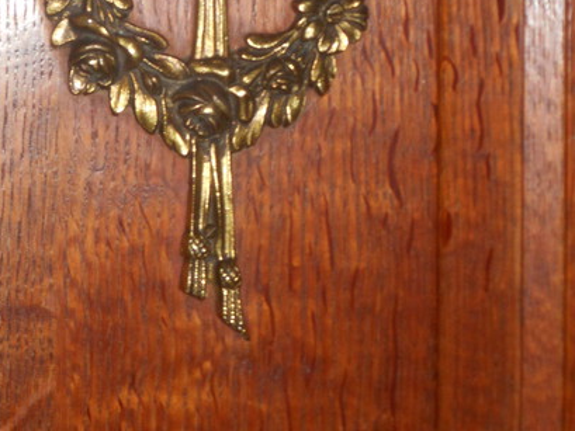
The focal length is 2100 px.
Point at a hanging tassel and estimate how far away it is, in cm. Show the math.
Pixel: (214, 232)
Edge pixels: (205, 141), (227, 325)
Span in pixels = √((227 − 205)² + (325 − 141)²) = 185 px
Real span ≈ 5.7 cm
Depth = focal length × real span / span in pixels = 2100 × 5.7 / 185 = 64.7 cm
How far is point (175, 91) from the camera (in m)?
0.645
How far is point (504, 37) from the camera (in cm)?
66.5
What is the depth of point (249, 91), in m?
0.649
